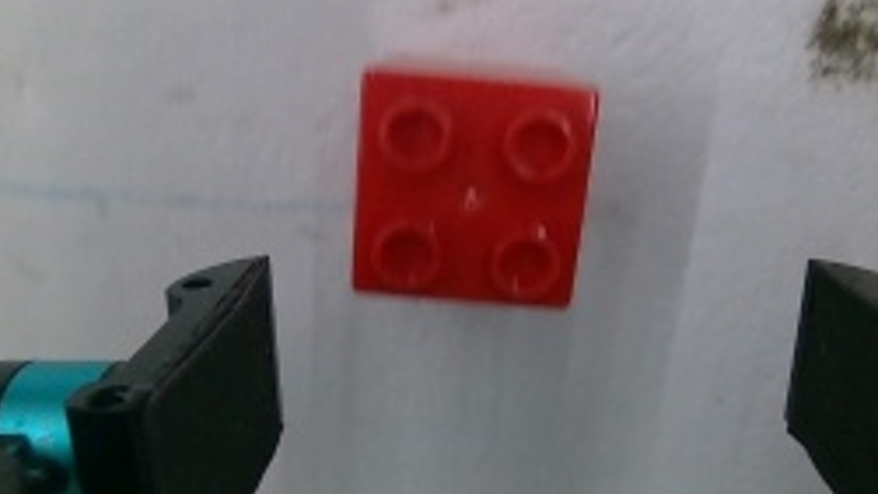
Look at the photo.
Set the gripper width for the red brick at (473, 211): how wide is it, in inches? About 1.3 inches
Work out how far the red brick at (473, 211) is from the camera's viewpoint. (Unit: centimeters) About 10.8 centimeters
